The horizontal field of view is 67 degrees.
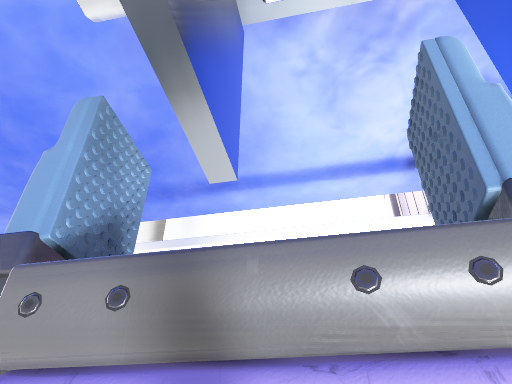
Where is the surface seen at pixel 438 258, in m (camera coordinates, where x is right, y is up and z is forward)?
(0.029, -0.011, 0.062)

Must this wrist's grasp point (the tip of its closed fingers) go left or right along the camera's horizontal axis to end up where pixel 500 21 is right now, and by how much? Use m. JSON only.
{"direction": "right", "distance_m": 0.107}

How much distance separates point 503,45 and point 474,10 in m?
0.037

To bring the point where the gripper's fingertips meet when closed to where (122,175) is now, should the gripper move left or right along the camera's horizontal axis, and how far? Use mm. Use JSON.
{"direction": "left", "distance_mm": 47}

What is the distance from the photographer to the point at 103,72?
0.318m

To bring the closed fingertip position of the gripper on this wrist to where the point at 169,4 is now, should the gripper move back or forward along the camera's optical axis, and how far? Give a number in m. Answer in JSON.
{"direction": "back", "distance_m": 0.017}

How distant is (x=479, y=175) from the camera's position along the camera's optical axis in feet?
0.255

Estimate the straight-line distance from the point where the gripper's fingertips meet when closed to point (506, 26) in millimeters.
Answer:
123

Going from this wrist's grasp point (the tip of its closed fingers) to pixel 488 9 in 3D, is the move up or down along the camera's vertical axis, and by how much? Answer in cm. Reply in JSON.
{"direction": "up", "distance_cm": 6.1}

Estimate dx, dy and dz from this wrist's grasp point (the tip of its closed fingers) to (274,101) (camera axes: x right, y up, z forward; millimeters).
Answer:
(14, 54, 212)

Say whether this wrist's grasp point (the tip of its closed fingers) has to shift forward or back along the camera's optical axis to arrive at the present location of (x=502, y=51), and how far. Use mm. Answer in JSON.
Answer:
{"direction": "forward", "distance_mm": 45}

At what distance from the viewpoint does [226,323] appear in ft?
0.204

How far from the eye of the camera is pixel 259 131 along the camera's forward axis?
0.370m

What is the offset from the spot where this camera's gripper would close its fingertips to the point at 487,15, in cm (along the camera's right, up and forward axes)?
(10.8, 5.9, 5.5)

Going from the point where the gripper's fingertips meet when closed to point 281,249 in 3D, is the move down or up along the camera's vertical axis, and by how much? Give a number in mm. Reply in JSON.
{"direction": "down", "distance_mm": 35}

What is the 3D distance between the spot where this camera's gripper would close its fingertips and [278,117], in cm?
23.2

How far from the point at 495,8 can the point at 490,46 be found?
17 mm

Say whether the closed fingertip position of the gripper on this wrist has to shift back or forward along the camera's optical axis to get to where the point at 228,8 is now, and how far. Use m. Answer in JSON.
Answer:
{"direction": "forward", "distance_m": 0.073}

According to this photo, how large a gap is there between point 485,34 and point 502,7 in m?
0.020

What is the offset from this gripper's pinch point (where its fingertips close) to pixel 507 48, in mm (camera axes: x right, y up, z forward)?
(108, 38, 41)
